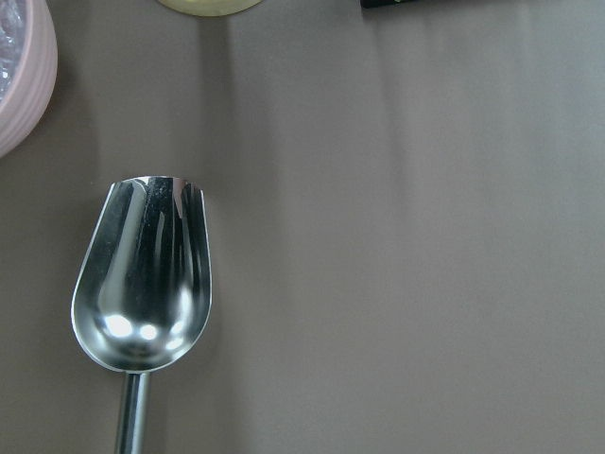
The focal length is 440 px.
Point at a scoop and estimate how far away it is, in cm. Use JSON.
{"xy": [142, 293], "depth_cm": 31.3}
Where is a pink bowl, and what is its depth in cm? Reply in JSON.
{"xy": [24, 104], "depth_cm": 28.1}
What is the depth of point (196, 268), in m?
0.328
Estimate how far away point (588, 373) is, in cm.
35.7
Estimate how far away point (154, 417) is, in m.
0.346
